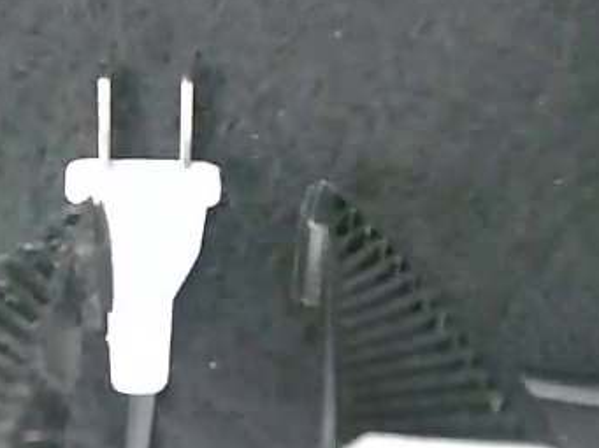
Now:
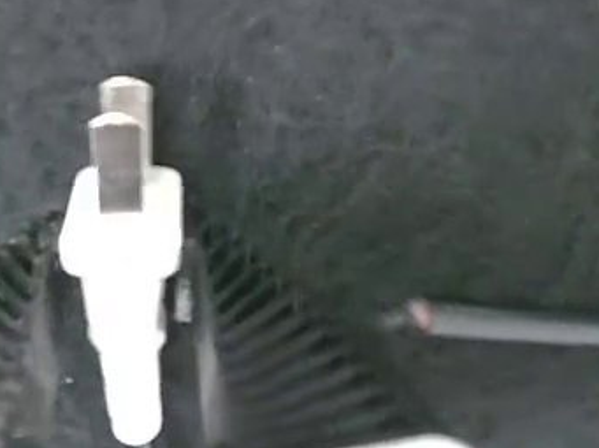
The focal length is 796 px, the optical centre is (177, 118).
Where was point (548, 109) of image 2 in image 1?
[493, 189]
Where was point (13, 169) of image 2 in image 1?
[41, 191]
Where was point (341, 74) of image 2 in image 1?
[329, 140]
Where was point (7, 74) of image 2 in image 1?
[50, 109]
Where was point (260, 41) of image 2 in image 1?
[266, 105]
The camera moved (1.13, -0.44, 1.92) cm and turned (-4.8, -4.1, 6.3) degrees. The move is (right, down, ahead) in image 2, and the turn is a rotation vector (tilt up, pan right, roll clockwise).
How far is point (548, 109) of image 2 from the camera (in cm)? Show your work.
In image 1: (493, 189)
Lens distortion: small
With the camera's turn undone = (493, 189) rotated by (4.8, 4.1, -6.3) degrees = (563, 84)
Disparity in y = 84 − 109 = -25 px
Pixels from centre = 84 − 118 = -34 px
Depth = (focal length × move down − pixels from centre × move ahead) / disparity = (796 × (-0.44) − (-34) × 1.92) / (-25) = (-350.24 − (-65.28)) / (-25) = -284.96 / (-25) = 11.4 cm
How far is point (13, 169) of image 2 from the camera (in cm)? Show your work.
In image 1: (41, 191)
Lens distortion: small
With the camera's turn undone = (41, 191) rotated by (4.8, 4.1, -6.3) degrees = (104, 135)
Disparity in x = 104 − 13 = 91 px
Pixels from centre = 104 − 177 = -73 px
Depth = (focal length × move right − pixels from centre × move ahead) / disparity = (796 × 1.13 − (-73) × 1.92) / 91 = (899.48 − (-140.16)) / 91 = 1039.64 / 91 = 11.4 cm
